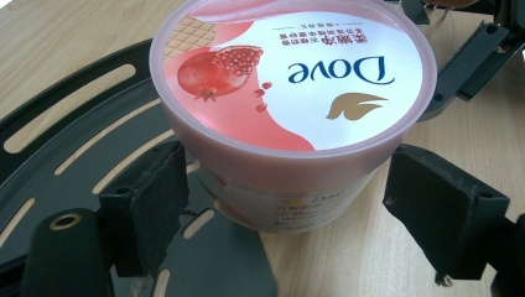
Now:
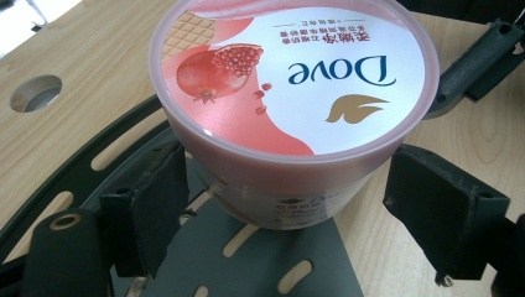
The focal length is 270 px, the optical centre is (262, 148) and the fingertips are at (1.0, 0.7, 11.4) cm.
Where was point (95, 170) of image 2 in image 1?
[11, 152]
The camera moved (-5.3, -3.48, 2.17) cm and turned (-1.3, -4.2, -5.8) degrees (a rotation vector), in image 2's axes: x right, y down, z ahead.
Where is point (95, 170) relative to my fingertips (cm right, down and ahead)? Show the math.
Match in image 1: (11, 152)
Lens distortion: small
Corrected for the turn = (11, 152) rotated by (1.3, 4.2, 5.8) degrees = (46, 123)
Parallax in x = 46 - 95 = -49 px
Pixels from centre = 46 - 262 = -216 px
Depth = (focal length * move right - pixels from centre * move ahead) / parallax = (270 * (-5.3) - (-216) * 2.17) / (-49) = (-1431 - (-468.72)) / (-49) = -962.28 / (-49) = 19.6 cm
Right of the camera = (x - centre x) * depth / focal length = (95 - 262) * 19.6 / 270 = -12.1 cm
Down from the camera = (y - centre y) * depth / focal length = (170 - 148) * 19.6 / 270 = 1.6 cm
Offset = (right, down, depth) - fingertips = (-12.1, 1.6, 19.6) - (1.0, 0.7, 11.4) = (-13.1, 0.9, 8.2) cm
If I closed now, would that point be between the fingertips? no
